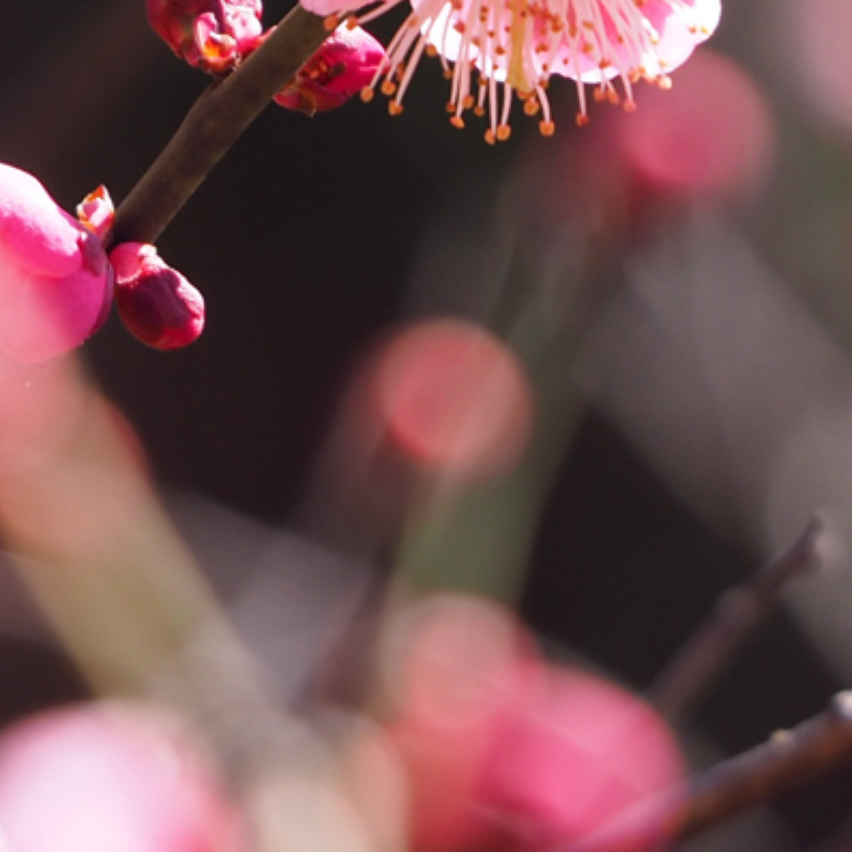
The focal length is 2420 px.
what is distance of the point at (125, 780) to the camera
198 mm
Measure how far the thin twig near (820, 750) and the flower center near (529, 20) are from each other.
47 mm
please estimate depth for the thin twig near (820, 750)
143 mm
